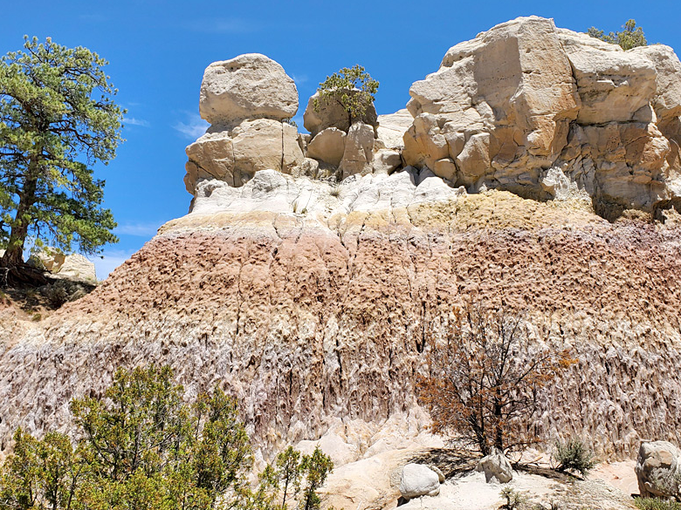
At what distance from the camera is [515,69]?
67.2 ft

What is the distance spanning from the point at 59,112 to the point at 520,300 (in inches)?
675

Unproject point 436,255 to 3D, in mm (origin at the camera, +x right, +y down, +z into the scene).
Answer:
(3088, -10, 18571)

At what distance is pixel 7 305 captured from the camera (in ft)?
63.5

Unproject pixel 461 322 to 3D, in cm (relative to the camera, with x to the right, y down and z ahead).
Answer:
(349, 192, 1679)

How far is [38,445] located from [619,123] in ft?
66.0

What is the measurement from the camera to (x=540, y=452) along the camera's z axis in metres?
14.5

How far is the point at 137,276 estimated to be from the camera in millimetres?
18990

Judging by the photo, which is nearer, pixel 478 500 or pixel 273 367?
pixel 478 500

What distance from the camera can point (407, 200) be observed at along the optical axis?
21.1m

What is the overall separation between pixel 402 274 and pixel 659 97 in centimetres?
1226

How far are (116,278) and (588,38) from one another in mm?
18948

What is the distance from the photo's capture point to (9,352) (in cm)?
1787

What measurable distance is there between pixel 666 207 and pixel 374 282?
1100 cm

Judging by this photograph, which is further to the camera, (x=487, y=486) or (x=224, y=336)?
(x=224, y=336)

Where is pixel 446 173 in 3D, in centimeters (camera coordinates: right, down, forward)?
(397, -308, 2157)

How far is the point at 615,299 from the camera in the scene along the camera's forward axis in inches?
646

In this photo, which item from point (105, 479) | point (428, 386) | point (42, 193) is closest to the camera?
point (105, 479)

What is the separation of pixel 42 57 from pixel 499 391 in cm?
1995

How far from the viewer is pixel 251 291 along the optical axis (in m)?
17.8

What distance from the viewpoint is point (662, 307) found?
16.7m

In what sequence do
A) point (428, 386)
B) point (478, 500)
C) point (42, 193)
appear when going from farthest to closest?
point (42, 193) > point (428, 386) > point (478, 500)

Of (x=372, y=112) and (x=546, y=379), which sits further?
(x=372, y=112)
